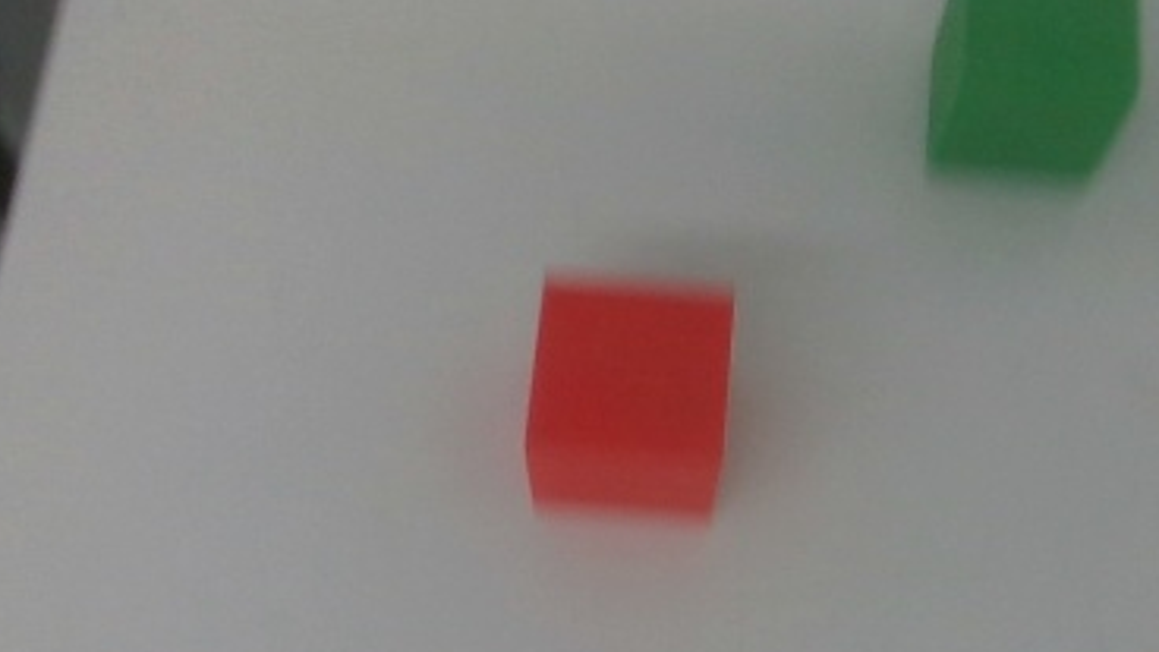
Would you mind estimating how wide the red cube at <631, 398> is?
The span of the red cube at <631, 398> from edge to edge is 49 millimetres.
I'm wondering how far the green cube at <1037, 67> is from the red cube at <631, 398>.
The real-world distance between the red cube at <631, 398> and the green cube at <1037, 67> is approximately 146 millimetres.
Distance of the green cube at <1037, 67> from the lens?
The green cube at <1037, 67> sits 384 millimetres from the camera.
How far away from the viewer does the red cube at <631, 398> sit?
By my estimate, the red cube at <631, 398> is 350 millimetres from the camera.
